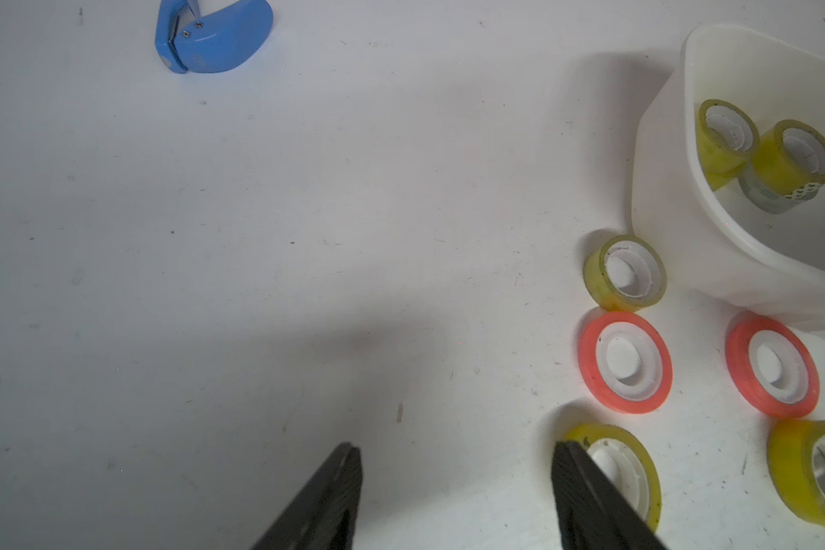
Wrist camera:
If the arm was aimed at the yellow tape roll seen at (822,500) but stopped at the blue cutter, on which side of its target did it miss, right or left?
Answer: left
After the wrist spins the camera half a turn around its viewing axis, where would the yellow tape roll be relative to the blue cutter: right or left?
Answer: left
